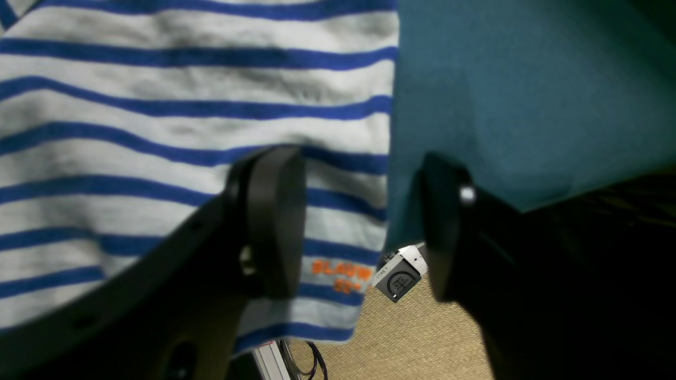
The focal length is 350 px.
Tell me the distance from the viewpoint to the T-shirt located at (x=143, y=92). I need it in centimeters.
12.2 cm
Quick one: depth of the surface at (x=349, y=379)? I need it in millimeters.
896 mm
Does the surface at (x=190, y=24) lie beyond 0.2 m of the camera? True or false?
false
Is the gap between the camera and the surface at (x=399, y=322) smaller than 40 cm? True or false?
false
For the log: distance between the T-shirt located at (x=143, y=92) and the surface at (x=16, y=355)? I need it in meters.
0.096 m
